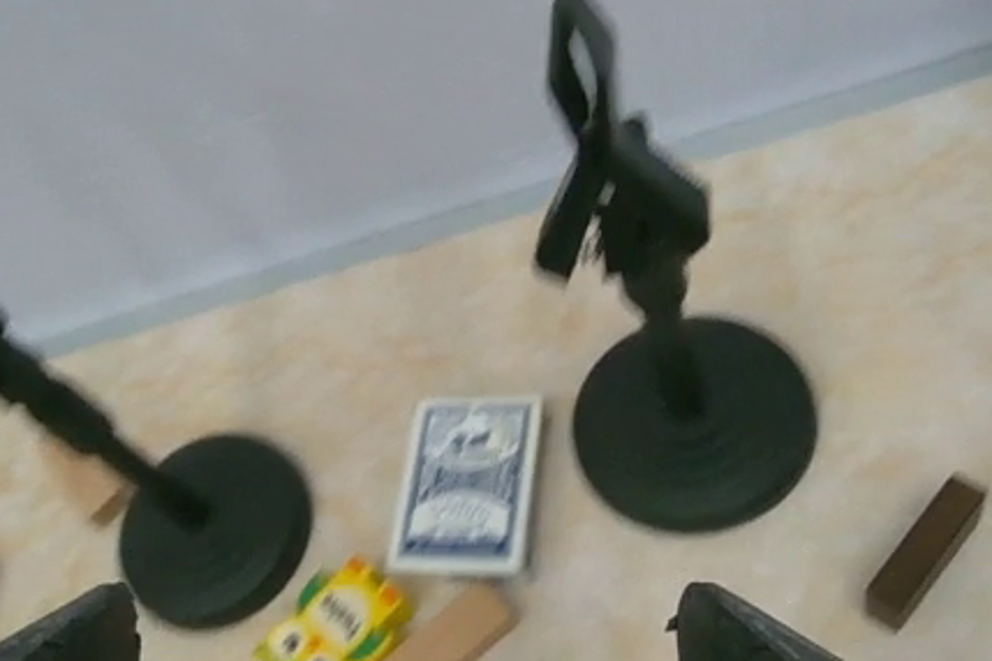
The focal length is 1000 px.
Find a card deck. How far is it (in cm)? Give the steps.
Position in the image: (465, 481)
Opposite edges: (404, 478), (535, 491)
Apparent size = √((535 - 404)² + (491 - 478)²) = 132 px
Real size ≈ 6.5 cm
Depth = focal length · real size / apparent size = 1000 · 6.5 / 132 = 49.2 cm
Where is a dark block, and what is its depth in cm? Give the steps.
Position in the image: (921, 548)
Opposite edges: (874, 619), (975, 484)
Apparent size = √((975 - 874)² + (619 - 484)²) = 169 px
Real size ≈ 6.4 cm
Depth = focal length · real size / apparent size = 1000 · 6.4 / 169 = 37.9 cm
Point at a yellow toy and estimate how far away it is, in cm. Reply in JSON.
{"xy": [334, 636], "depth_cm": 45.8}
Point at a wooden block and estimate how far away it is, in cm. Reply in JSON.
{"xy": [438, 652], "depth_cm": 44.4}
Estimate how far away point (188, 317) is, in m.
0.62
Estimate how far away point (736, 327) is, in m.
0.46
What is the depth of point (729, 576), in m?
0.43
